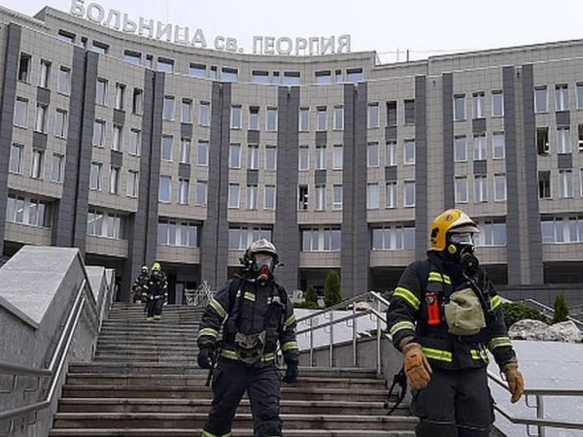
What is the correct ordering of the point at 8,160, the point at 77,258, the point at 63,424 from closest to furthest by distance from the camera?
1. the point at 63,424
2. the point at 77,258
3. the point at 8,160

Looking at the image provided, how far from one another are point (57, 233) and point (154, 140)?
8.81 m

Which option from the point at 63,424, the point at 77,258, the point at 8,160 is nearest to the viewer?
the point at 63,424

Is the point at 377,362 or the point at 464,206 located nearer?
the point at 377,362

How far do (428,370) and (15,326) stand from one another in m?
2.91

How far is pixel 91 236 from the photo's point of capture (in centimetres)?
4668

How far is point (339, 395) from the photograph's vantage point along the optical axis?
10.1m

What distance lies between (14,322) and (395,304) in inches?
106

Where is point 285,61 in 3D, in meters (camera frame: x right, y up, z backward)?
(-0.49, 12.18, -62.50)

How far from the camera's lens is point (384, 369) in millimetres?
10971

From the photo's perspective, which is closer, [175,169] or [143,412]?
[143,412]

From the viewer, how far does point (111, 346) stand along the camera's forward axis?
16.0 meters

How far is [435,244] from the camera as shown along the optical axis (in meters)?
5.87

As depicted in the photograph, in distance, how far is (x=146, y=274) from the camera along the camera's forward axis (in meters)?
31.1

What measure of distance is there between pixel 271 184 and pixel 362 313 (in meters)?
39.4

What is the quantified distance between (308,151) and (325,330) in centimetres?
3713

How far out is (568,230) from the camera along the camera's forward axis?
152 ft

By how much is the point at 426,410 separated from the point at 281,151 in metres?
46.8

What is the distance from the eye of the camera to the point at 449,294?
18.5ft

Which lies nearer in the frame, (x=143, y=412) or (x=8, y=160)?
(x=143, y=412)

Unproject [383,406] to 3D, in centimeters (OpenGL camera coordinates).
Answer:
(110, -225, -965)

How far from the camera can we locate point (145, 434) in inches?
328

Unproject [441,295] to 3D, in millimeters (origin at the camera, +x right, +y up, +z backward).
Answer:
(1053, -542, -5643)
